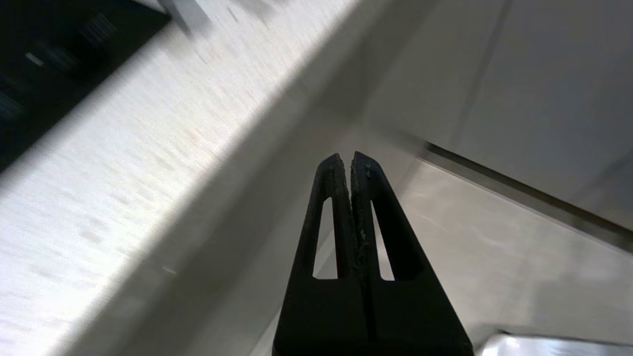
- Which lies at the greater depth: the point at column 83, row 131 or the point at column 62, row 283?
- the point at column 83, row 131
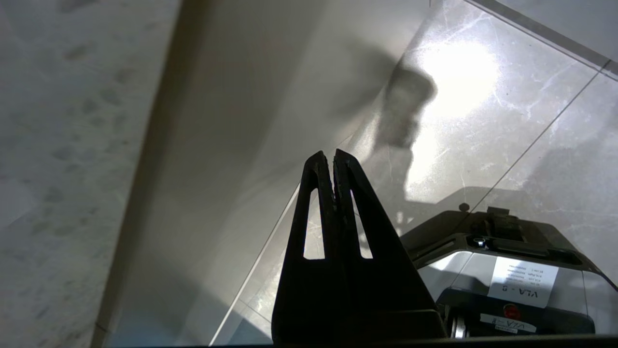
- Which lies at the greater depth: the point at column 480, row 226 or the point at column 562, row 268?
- the point at column 480, row 226
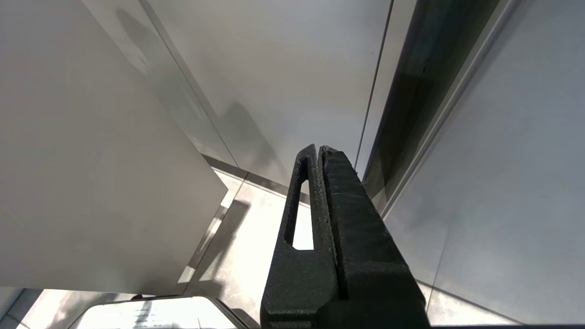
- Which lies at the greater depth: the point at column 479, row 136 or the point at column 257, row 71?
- the point at column 257, row 71
